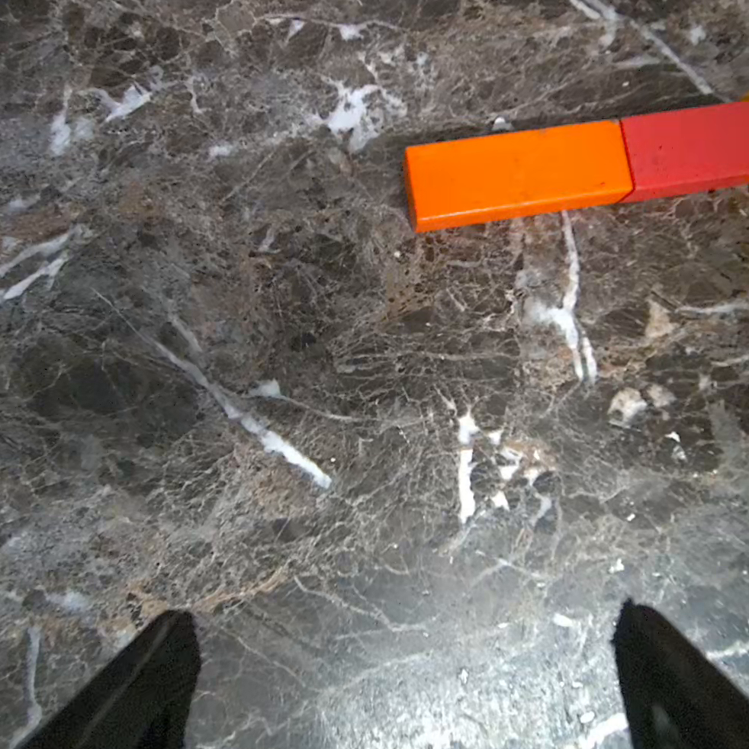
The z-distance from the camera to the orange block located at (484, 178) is 20 cm.
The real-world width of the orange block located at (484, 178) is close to 3 cm.
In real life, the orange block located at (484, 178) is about 9 cm long.
